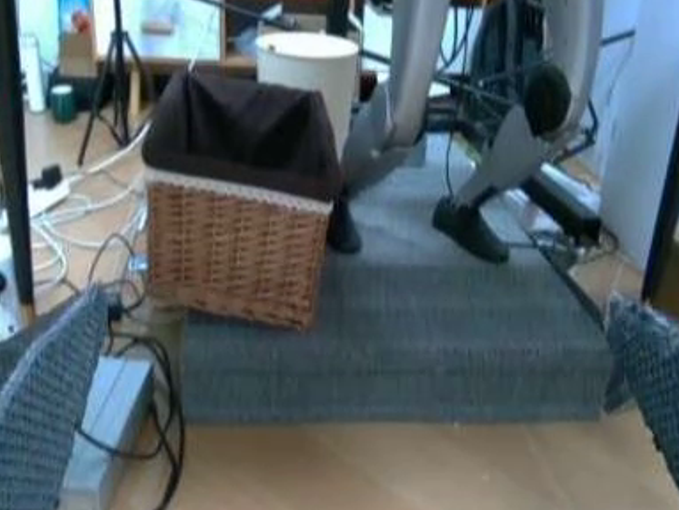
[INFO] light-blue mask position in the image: Not in this picture
